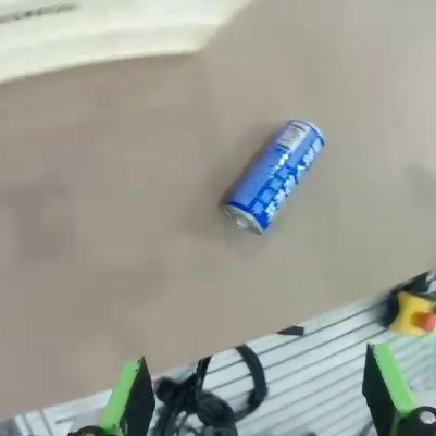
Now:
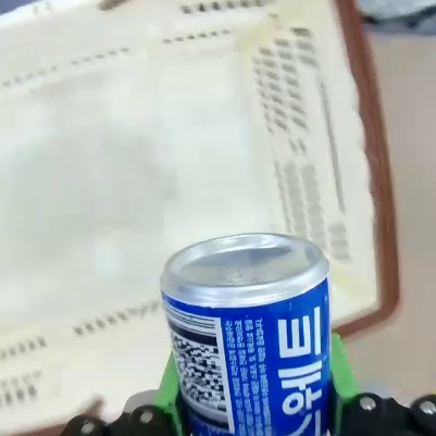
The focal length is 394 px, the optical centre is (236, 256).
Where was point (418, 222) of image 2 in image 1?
[348, 62]
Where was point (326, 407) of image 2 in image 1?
on the gripper
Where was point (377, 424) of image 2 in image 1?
on the gripper
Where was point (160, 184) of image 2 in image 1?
out of view
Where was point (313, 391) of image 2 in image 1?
moved
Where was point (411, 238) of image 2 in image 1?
[343, 76]
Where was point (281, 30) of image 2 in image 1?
out of view
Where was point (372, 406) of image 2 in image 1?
on the gripper
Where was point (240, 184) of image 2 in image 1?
out of view
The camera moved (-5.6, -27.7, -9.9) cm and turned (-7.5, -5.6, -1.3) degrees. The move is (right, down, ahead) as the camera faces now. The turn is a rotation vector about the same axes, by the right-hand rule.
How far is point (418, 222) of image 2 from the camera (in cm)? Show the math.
Match in image 1: (348, 62)
Lens distortion: too large to triangulate
Depth by eye ~ 53.0 cm
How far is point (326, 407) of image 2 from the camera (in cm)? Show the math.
Match in image 1: it moves with the camera, so can't triangulate
Depth by eye ~ 11.5 cm
